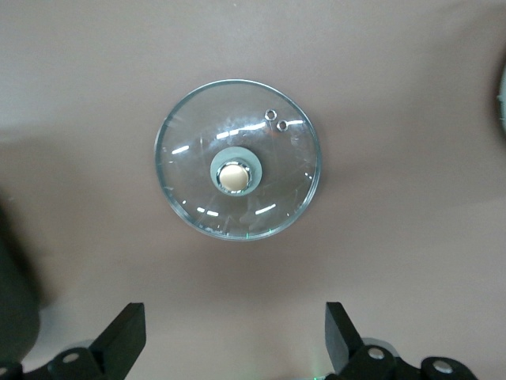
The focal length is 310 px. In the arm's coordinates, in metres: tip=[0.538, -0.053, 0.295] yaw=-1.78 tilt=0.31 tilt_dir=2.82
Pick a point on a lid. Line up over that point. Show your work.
Lid: at (238, 156)
Spot straight below the gripper: (254, 162)
Offset right in the image ≈ -0.020 m
Offset up in the image ≈ 0.009 m
Image right, in the arm's axes = (cos(yaw), sin(yaw)) = (cos(-1.78), sin(-1.78)) = (-0.208, -0.978)
Image up, in the arm's axes = (-sin(yaw), cos(yaw)) = (0.978, -0.208)
Move = offset right * image right + offset up * image up = -0.020 * (-0.208, -0.978) + 0.009 * (0.978, -0.208) = (0.013, 0.018) m
Goal = tip + move = (0.538, -0.053) + (0.013, 0.018) = (0.551, -0.035) m
Length of the move = sqrt(0.013^2 + 0.018^2) = 0.022 m
Lined up already (within 0.02 m)? 0.022 >= 0.02, so no
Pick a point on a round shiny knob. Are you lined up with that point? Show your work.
Round shiny knob: at (232, 176)
Spot straight below the gripper: (254, 162)
Offset right in the image ≈ -0.027 m
Offset up in the image ≈ -0.009 m
Image right, in the arm's axes = (cos(yaw), sin(yaw)) = (cos(-1.78), sin(-1.78)) = (-0.208, -0.978)
Image up, in the arm's axes = (-sin(yaw), cos(yaw)) = (0.978, -0.208)
Move = offset right * image right + offset up * image up = -0.027 * (-0.208, -0.978) + (-0.009) * (0.978, -0.208) = (-0.003, 0.028) m
Goal = tip + move = (0.538, -0.053) + (-0.003, 0.028) = (0.535, -0.025) m
Length of the move = sqrt((-0.003)^2 + 0.028^2) = 0.028 m
Lined up (within 0.02 m)? 0.028 >= 0.02, so no
